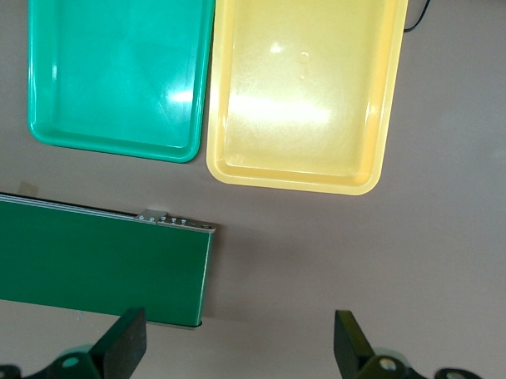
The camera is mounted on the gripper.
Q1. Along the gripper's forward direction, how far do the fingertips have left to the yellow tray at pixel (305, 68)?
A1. 0.346 m

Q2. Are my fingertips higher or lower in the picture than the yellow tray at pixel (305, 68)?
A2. Lower

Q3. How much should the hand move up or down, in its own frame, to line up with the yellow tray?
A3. Up by 0.221 m

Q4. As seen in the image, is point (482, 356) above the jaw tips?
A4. No

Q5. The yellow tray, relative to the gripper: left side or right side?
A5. Right

